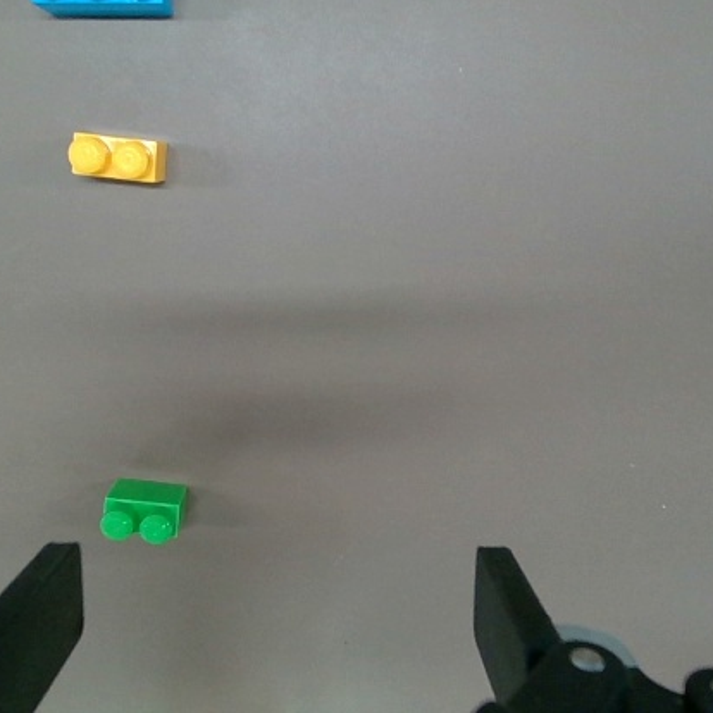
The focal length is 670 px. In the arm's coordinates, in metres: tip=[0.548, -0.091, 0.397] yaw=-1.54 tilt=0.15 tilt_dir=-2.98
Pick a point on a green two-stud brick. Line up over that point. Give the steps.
Green two-stud brick: at (147, 510)
Spot straight below the gripper: (302, 270)
Offset right in the image ≈ -0.133 m
Offset up in the image ≈ -0.191 m
Image right, in the arm's axes = (cos(yaw), sin(yaw)) = (cos(-1.54), sin(-1.54)) = (0.031, -1.000)
Image up, in the arm's axes = (-sin(yaw), cos(yaw)) = (1.000, 0.031)
Move = offset right · image right + offset up · image up = -0.133 · (0.031, -1.000) + (-0.191) · (1.000, 0.031) = (-0.195, 0.127) m
Target = tip + move = (0.548, -0.091) + (-0.195, 0.127) = (0.353, 0.036) m
Length of the move = √((-0.195)² + 0.127²) = 0.233 m
Already lined up (within 0.02 m)? 0.233 ≥ 0.02, so no
